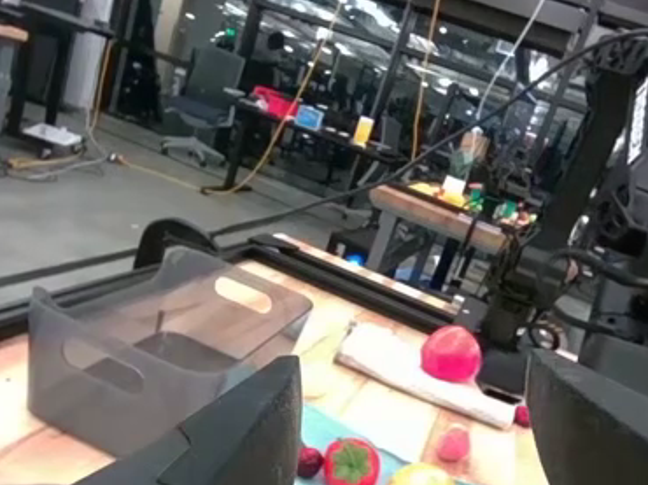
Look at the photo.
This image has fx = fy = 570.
### Quick one: lateral offset from the jaws to the red toy strawberry at x=351, y=464?
left 0.016 m

### How much should the hand move up or down, in its own frame, to line up with the red toy strawberry at x=351, y=464?
down 0.188 m

### Please tell me the depth of the red toy strawberry at x=351, y=464 as seen from the camera.
about 0.374 m

